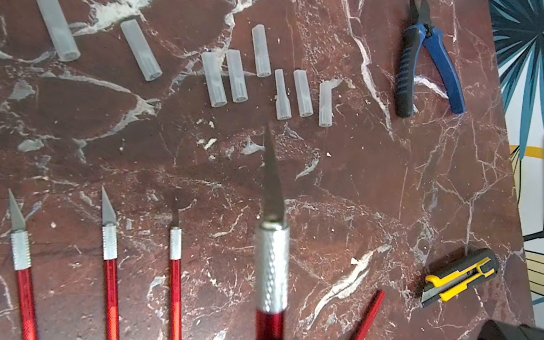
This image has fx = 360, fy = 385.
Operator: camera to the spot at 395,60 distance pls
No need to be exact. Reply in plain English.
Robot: Relative to the camera, the spot at 395,60 sits at a depth of 17 in.
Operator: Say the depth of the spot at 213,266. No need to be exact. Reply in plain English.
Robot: The camera sees the spot at 213,266 at a depth of 11 in.
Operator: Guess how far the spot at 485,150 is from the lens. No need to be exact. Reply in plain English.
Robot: The camera sees the spot at 485,150 at a depth of 20 in.
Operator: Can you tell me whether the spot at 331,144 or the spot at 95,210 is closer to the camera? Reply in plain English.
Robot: Between the spot at 331,144 and the spot at 95,210, the one more in the foreground is the spot at 95,210.
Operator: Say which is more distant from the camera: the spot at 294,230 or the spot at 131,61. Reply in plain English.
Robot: For the spot at 294,230 versus the spot at 131,61, the deeper object is the spot at 294,230.
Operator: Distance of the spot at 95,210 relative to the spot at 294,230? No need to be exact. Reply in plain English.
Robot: Measured in 3D, the distance from the spot at 294,230 to the spot at 95,210 is 6 in.
